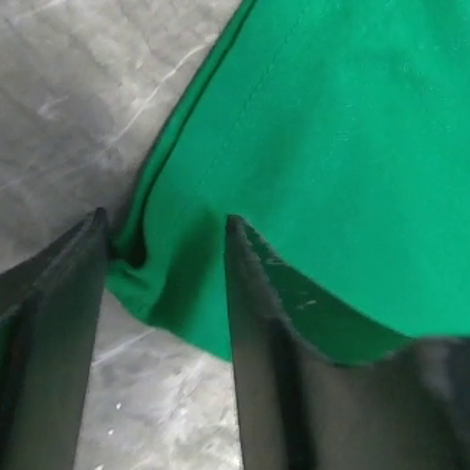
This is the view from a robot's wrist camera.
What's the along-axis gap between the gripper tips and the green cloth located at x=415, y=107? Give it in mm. roughly 48 millimetres
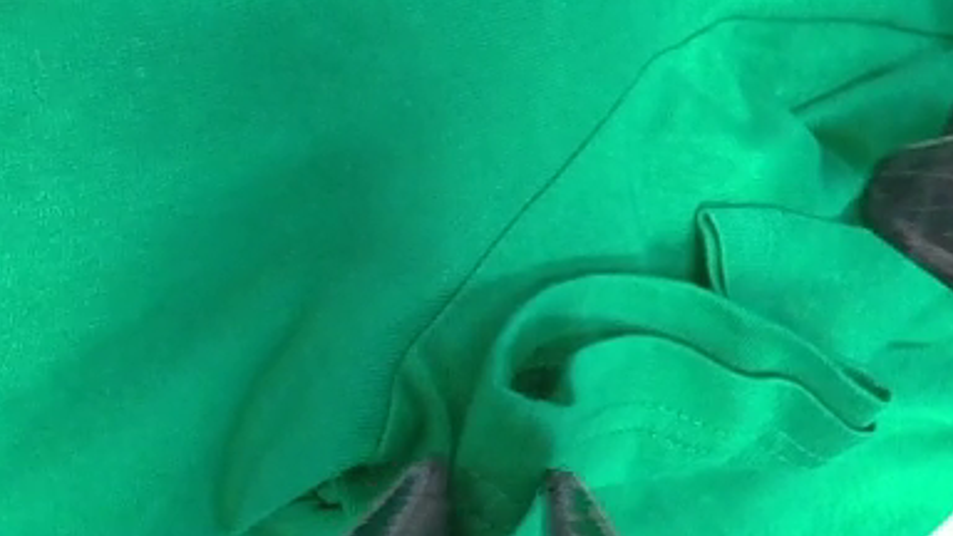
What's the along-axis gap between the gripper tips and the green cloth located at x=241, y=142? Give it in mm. roughly 38 millimetres
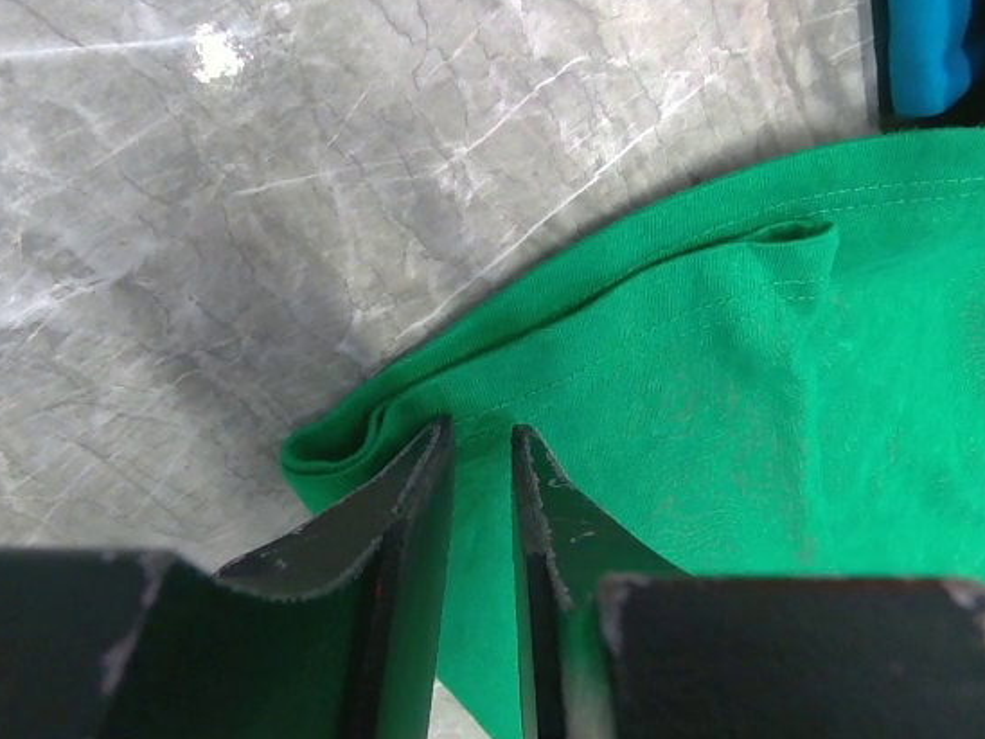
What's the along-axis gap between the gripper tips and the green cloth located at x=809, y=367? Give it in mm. roughly 43 millimetres
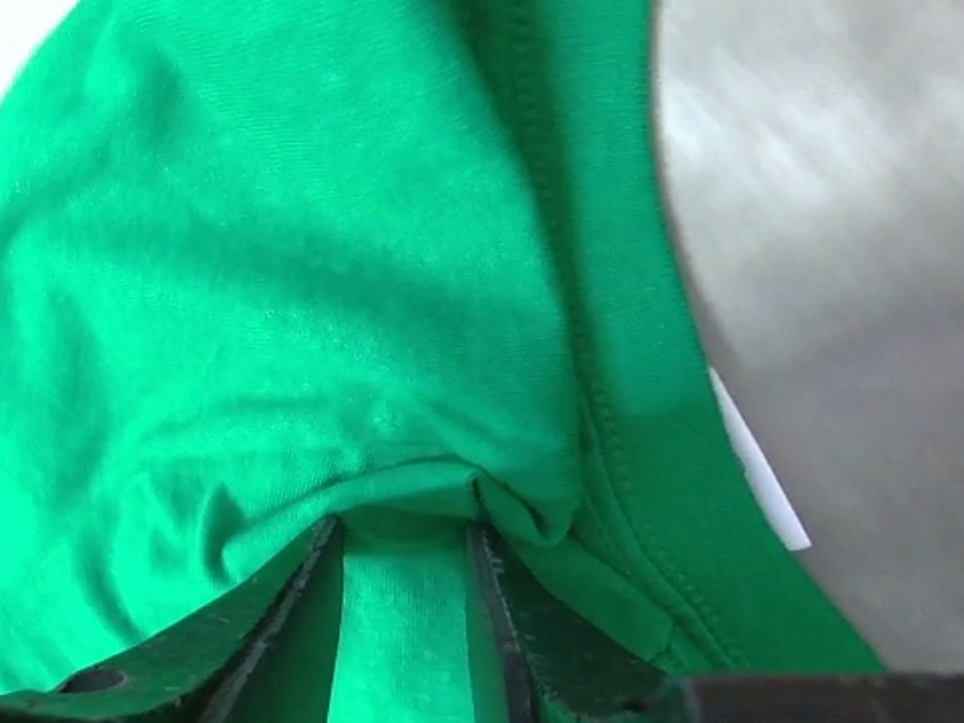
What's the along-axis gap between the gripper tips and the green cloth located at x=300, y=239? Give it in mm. roughly 33 millimetres
